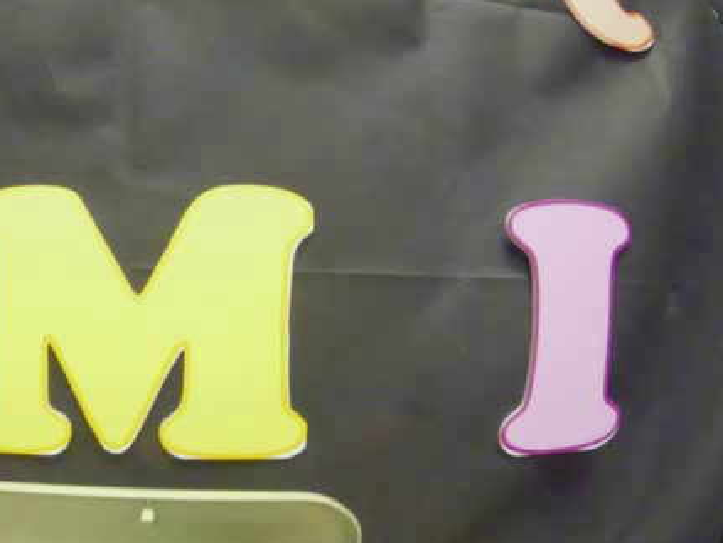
Q1. What's the z-distance of pixel <380, 53> from the camera? (Unit: inches)
A1. Roughly 21.6in.

Q2. Please identify which of pixel <432, 34> and pixel <122, 371> is nearest the camera.
A2. Pretty sure it's pixel <122, 371>.

Q3. Measure pixel <81, 162> to pixel <380, 53>, straight line. (Unit: inches)
A3. I'd say 13.4in.

Q4. Roughly how far is pixel <63, 456> from pixel <122, 371> in the actual scene? (Unit: inches)
A4. I get 4.6in.

Q5. Could you estimate how far pixel <74, 129> is from the camera? (Unit: inches)
A5. Its depth is about 17.8in.

Q6. I need the actual distance from pixel <74, 129> to pixel <388, 162>, not the on-screen one. (Unit: inches)
A6. Around 12.2in.

Q7. What's the depth to pixel <81, 162>? (Unit: inches)
A7. Approximately 17.9in.

Q8. Which sits further from the lens, pixel <388, 162> or pixel <63, 456>?
A8. Pixel <388, 162> is the more distant one.

